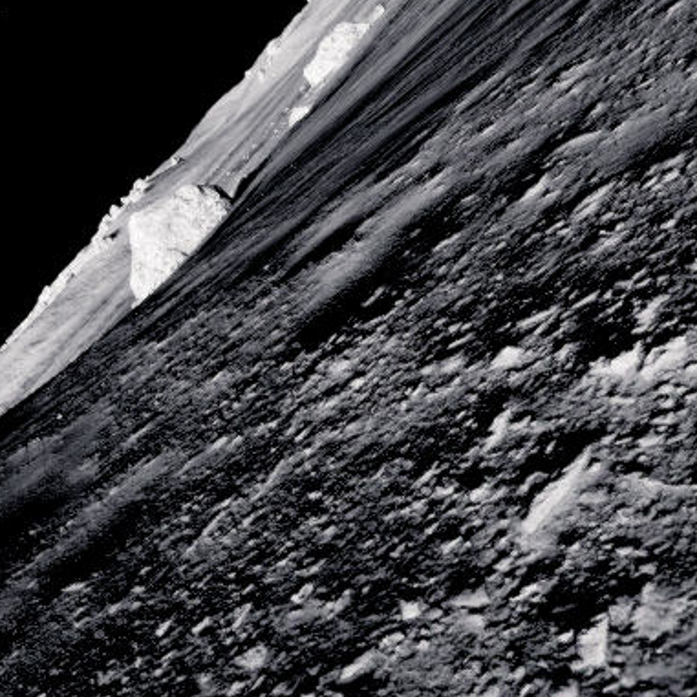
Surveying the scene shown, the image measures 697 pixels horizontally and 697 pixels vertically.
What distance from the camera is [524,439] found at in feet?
4.20

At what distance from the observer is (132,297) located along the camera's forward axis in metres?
48.2

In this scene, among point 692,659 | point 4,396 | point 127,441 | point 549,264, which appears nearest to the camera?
point 692,659

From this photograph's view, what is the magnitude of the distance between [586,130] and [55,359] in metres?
70.8

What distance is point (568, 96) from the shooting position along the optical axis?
257 cm

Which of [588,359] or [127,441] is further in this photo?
[127,441]

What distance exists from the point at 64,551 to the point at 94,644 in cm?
83

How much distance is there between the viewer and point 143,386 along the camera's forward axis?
3.99 metres

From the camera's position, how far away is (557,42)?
10.9ft

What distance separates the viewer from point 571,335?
1.41 meters

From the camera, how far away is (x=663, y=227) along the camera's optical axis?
147cm

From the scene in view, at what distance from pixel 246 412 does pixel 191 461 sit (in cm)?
29

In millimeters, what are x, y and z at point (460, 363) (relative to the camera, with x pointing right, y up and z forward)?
(291, -30, 1634)

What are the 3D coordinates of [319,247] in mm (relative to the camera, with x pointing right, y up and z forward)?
(-190, 628, 3549)

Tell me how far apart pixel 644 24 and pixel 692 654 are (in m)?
2.66

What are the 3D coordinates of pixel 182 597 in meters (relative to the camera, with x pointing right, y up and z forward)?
(-0.45, -0.65, 1.63)

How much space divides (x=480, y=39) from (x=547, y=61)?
13.5ft

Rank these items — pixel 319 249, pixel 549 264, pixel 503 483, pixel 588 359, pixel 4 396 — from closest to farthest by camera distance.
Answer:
pixel 503 483
pixel 588 359
pixel 549 264
pixel 319 249
pixel 4 396

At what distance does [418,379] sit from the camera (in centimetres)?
171

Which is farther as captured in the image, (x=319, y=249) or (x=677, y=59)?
(x=319, y=249)

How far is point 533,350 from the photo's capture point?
1.47 meters

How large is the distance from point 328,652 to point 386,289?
1420mm

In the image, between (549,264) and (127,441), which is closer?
(549,264)
